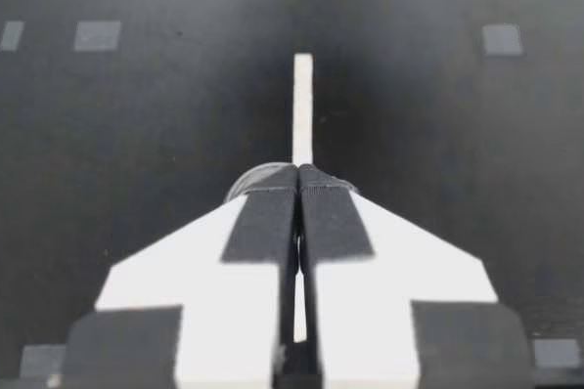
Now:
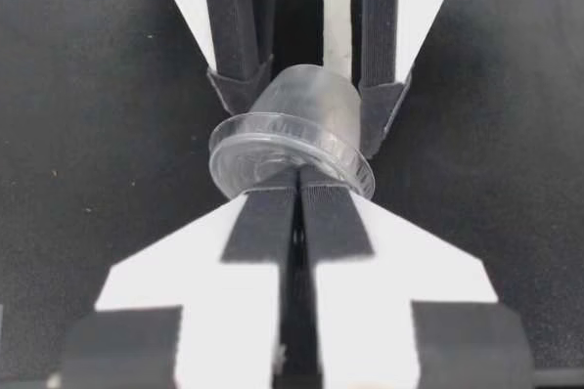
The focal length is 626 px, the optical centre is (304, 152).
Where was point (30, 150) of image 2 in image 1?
[90, 236]
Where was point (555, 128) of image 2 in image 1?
[447, 222]
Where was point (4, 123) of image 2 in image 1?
[71, 217]
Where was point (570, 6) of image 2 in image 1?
[458, 140]
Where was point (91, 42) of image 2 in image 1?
[133, 162]
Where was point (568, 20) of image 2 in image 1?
[456, 150]
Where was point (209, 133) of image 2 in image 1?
hidden
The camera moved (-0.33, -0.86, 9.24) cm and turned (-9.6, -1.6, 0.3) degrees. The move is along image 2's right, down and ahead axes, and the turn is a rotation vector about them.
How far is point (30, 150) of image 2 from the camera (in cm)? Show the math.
Same point in image 1: (90, 236)
Lens distortion: small
Without the rotation = (90, 236) rotated by (9.6, 1.6, -0.3) degrees = (111, 131)
Shift in x = 111 - 30 = 81 px
Pixels from centre = 111 - 304 = -193 px
Depth = (focal length * move right - pixels from centre * move ahead) / shift = (626 * (-0.33) - (-193) * 9.24) / 81 = (-206.58 - (-1783.32)) / 81 = 1576.74 / 81 = 19.5 cm
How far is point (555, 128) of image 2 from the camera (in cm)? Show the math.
Same point in image 1: (447, 222)
Lens distortion: small
Without the rotation = (447, 222) rotated by (9.6, 1.6, -0.3) degrees = (465, 116)
Shift in x = 465 - 555 = -90 px
Pixels from centre = 465 - 304 = 161 px
Depth = (focal length * move right - pixels from centre * move ahead) / shift = (626 * (-0.33) - 161 * 9.24) / (-90) = (-206.58 - 1487.64) / (-90) = -1694.22 / (-90) = 18.8 cm
